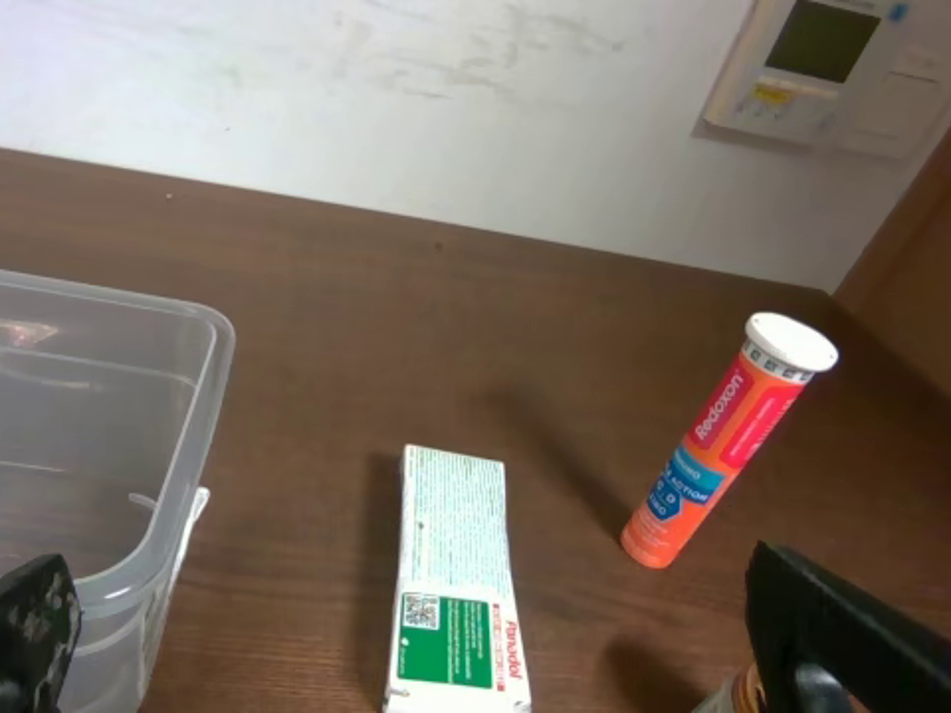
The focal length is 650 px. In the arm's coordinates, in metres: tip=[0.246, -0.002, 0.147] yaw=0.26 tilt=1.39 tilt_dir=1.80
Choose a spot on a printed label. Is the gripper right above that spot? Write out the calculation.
Printed label: at (736, 385)
Going straight down, the gripper lands: below the picture
Offset right in the picture ≈ 0.155 m
Offset up in the picture ≈ 0.152 m
Picture right, in the arm's axes = (cos(yaw), sin(yaw)) = (cos(0.26), sin(0.26)) = (0.966, 0.257)
Picture up, in the arm's axes = (-sin(yaw), cos(yaw)) = (-0.257, 0.966)
Move = offset right * picture right + offset up * picture up = 0.155 * (0.966, 0.257) + 0.152 * (-0.257, 0.966) = (0.111, 0.187) m
Goal = tip + move = (0.246, -0.002) + (0.111, 0.187) = (0.357, 0.185) m
Length of the move = sqrt(0.111^2 + 0.187^2) = 0.217 m
Lined up (within 0.02 m)? 0.217 >= 0.02, so no
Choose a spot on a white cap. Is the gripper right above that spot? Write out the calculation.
White cap: at (793, 343)
Going straight down, the gripper lands: below the picture
Offset right in the picture ≈ 0.166 m
Offset up in the picture ≈ 0.150 m
Picture right, in the arm's axes = (cos(yaw), sin(yaw)) = (cos(0.26), sin(0.26)) = (0.966, 0.257)
Picture up, in the arm's axes = (-sin(yaw), cos(yaw)) = (-0.257, 0.966)
Move = offset right * picture right + offset up * picture up = 0.166 * (0.966, 0.257) + 0.150 * (-0.257, 0.966) = (0.122, 0.188) m
Goal = tip + move = (0.246, -0.002) + (0.122, 0.188) = (0.368, 0.186) m
Length of the move = sqrt(0.122^2 + 0.188^2) = 0.224 m
Lined up (within 0.02 m)? 0.224 >= 0.02, so no
